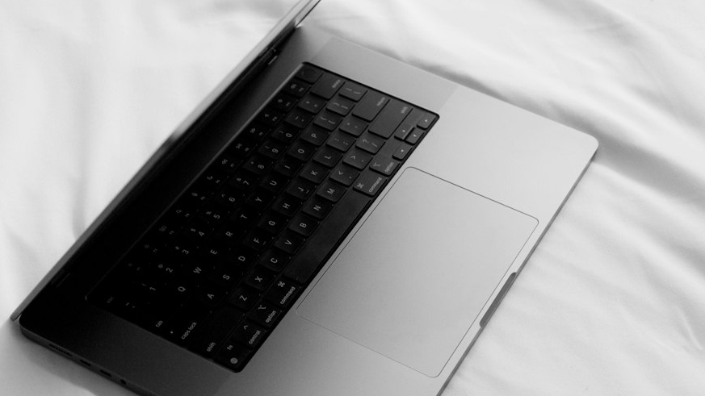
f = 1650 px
Am I right that the trackpad at (x=419, y=271) is wider than 55 millimetres? Answer: Yes
What's the z-distance of the trackpad at (x=419, y=271) from the camera, in millimeters? Reply in plain English. Answer: I'd say 1079 millimetres.
How far would I have to move to get from the spacebar key at (x=326, y=237) to the laptop keyboard at (x=264, y=215) in a straight line, in millimeters? Reply in plain English. Answer: Looks like 45 millimetres.
I'd like the distance from the camera to the spacebar key at (x=326, y=237). I need it in millimeters. Reply in plain English. Answer: 1095 millimetres.
